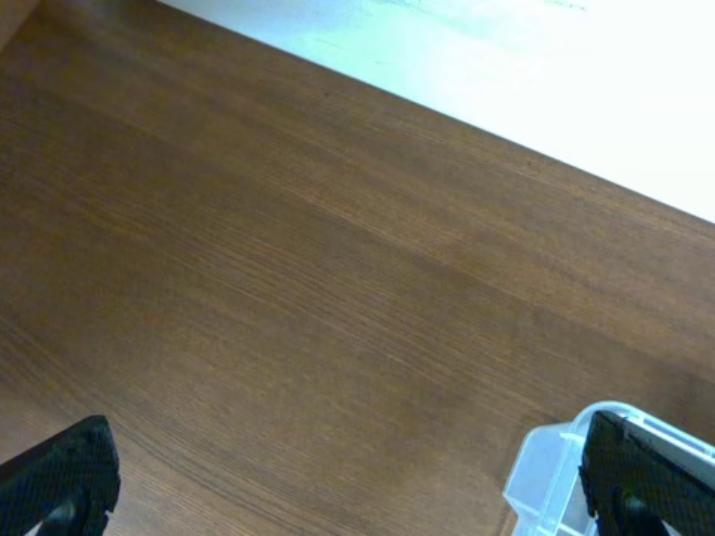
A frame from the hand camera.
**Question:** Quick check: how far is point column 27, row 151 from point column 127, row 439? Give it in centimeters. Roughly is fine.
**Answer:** 31

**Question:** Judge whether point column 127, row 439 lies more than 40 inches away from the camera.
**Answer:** no

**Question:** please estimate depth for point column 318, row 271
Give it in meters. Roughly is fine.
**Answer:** 0.46

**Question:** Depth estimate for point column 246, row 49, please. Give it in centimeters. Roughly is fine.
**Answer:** 52

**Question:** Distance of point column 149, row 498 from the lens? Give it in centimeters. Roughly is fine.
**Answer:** 40

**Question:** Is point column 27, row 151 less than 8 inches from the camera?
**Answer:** no

